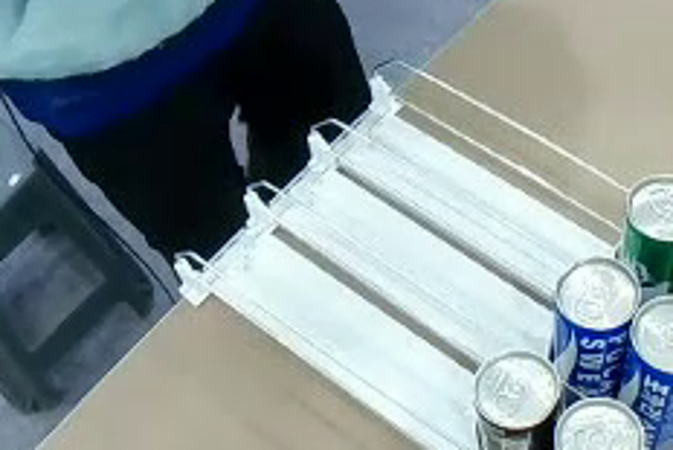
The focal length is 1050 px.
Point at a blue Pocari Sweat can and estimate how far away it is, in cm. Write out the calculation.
Location: (596, 300)
Endpoints: (556, 325), (629, 330)
Span in the image = √((629 − 556)² + (330 − 325)²) = 73 px
Real span ≈ 4.3 cm
Depth = focal length × real span / span in the image = 1050 × 4.3 / 73 = 61.8 cm
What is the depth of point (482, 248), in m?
0.797
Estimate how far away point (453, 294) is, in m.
0.779
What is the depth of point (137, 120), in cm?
94.6
